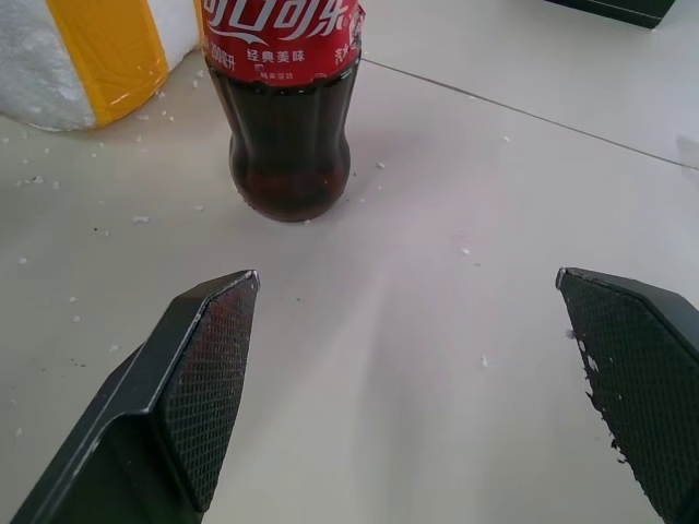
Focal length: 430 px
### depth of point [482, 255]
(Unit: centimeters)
approximately 22.0 centimeters

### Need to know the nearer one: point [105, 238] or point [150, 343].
point [150, 343]

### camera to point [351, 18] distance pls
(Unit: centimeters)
approximately 14.5 centimeters

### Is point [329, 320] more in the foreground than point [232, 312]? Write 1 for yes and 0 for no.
0

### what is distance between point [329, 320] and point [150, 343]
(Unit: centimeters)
approximately 13.1 centimeters

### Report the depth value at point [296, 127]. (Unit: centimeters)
approximately 16.8 centimeters

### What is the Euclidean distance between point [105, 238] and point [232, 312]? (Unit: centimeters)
approximately 15.4 centimeters

